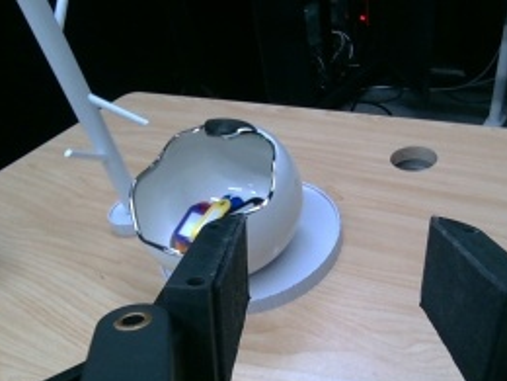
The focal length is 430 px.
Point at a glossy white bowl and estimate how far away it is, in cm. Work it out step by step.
Location: (223, 159)
Opposite edges: (131, 196), (301, 196)
Size in the image = 301 - 131 = 170 px
Real size ≈ 13.9 cm
Depth = focal length · real size / size in the image = 430 · 13.9 / 170 = 35.2 cm
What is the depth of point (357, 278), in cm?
34.8
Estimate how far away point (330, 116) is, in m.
0.565
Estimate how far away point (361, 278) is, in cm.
34.7
